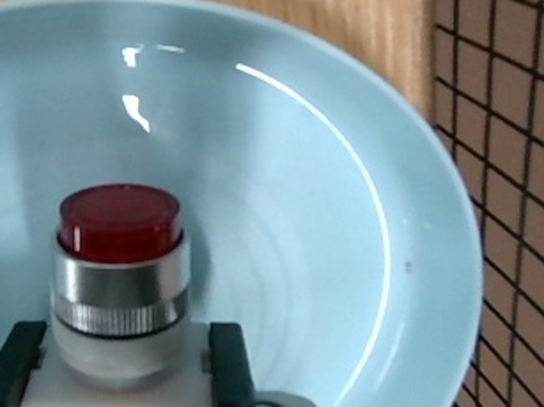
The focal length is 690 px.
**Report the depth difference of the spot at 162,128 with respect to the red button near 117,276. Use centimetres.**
2.5cm

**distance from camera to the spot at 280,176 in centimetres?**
16.0cm

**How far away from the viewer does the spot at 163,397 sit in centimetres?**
13.2cm

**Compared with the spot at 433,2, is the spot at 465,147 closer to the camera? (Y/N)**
N

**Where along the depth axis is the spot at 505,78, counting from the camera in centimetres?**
36.9cm

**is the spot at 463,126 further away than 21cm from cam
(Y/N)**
Y

